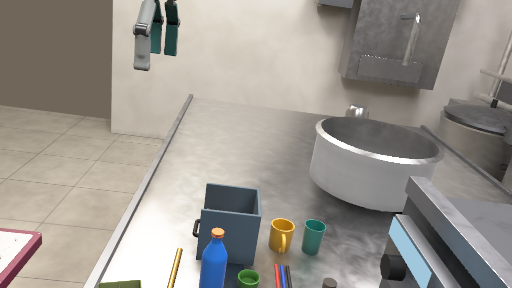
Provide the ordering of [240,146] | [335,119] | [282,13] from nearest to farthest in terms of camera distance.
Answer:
[335,119] < [240,146] < [282,13]

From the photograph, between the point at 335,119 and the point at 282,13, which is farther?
the point at 282,13

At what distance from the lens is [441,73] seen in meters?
3.961

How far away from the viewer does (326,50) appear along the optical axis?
3.854m

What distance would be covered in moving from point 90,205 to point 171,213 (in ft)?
6.082

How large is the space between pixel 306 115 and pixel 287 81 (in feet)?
5.106

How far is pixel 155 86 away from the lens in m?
3.944

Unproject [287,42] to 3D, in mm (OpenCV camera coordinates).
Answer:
(303, -976, 3819)

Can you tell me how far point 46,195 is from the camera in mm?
2849

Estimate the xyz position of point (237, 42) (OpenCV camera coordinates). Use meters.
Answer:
(-0.177, -0.974, 3.808)

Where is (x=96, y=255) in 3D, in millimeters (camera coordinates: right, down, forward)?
(-937, 655, 2331)

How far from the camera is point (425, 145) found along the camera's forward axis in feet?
5.212

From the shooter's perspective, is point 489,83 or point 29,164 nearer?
point 29,164

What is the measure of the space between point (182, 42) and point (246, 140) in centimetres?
222.3

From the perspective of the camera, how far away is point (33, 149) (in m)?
3.505

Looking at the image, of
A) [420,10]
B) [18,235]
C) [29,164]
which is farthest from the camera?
[420,10]

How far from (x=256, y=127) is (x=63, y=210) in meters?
1.544

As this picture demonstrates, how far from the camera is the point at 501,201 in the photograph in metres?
1.658

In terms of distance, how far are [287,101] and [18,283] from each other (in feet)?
9.068

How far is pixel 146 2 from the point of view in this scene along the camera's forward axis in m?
0.507

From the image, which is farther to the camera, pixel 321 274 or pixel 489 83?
pixel 489 83

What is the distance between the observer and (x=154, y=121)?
13.365 ft

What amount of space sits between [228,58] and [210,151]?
231.9 centimetres
